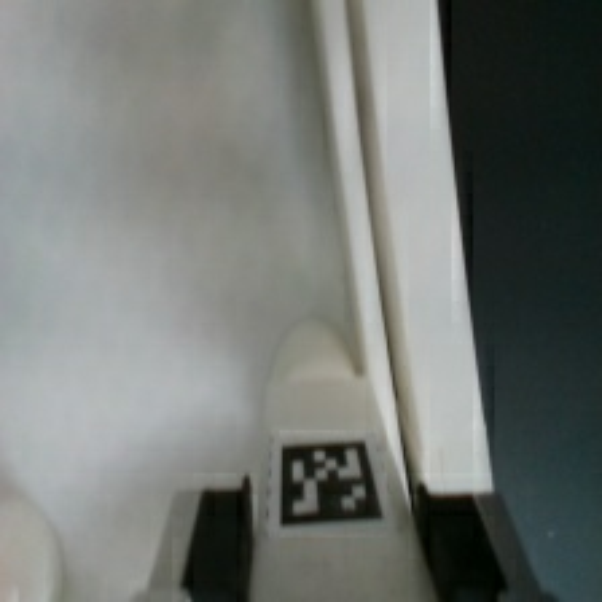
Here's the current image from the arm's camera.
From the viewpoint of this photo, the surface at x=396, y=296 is 13 centimeters away.
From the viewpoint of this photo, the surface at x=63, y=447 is 15 centimeters away.
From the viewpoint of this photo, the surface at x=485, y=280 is 16 centimeters away.
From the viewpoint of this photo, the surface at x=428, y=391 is 13 centimeters away.
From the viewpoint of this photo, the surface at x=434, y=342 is 13 centimeters away.
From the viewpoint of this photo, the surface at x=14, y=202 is 14 centimeters away.
